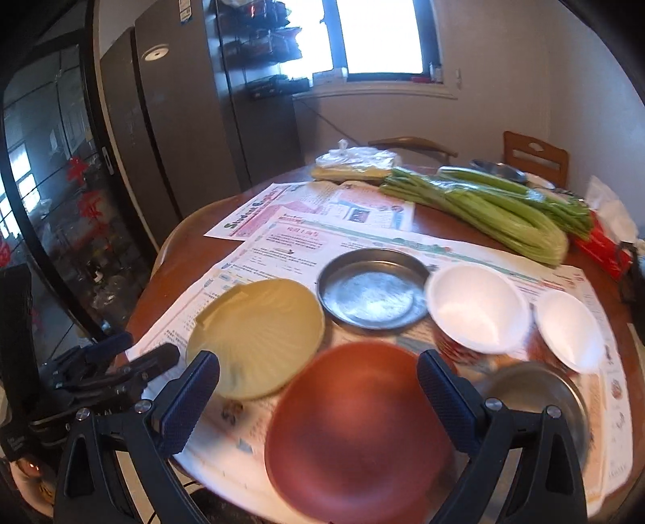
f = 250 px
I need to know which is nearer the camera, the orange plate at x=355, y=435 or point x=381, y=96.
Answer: orange plate at x=355, y=435
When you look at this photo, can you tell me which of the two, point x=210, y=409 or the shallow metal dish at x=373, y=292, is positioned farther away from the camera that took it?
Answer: shallow metal dish at x=373, y=292
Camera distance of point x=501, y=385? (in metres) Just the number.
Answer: 0.146
